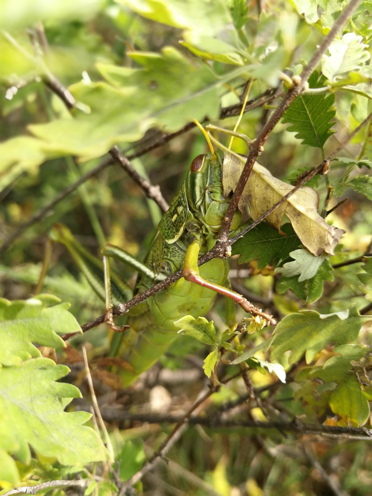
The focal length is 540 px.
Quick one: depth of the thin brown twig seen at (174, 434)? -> The depth is 143 millimetres.
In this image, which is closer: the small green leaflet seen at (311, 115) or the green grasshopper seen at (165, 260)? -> Pretty sure it's the small green leaflet.
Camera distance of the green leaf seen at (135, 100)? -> Roughly 86 millimetres.
